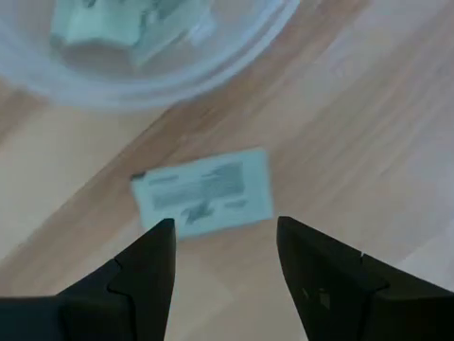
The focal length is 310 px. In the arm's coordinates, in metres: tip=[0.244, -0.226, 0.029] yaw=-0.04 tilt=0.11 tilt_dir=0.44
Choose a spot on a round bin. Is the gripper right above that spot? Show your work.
Round bin: at (128, 65)
Where the gripper would land: (210, 190)
Error right in the picture ≈ -0.035 m
Error up in the picture ≈ 0.057 m
Picture right, in the arm's axes = (cos(yaw), sin(yaw)) = (cos(-0.04), sin(-0.04)) = (0.999, -0.040)
Picture up, in the arm's axes = (-sin(yaw), cos(yaw)) = (0.040, 0.999)
Move = error right × picture right + error up × picture up = -0.035 × (0.999, -0.040) + 0.057 × (0.040, 0.999) = (-0.033, 0.058) m
New position = tip + move = (0.244, -0.226) + (-0.033, 0.058) = (0.211, -0.168) m
Distance to move = √((-0.033)² + 0.058²) = 0.067 m
Lined up (within 0.02 m)? 0.067 ≥ 0.02, so no
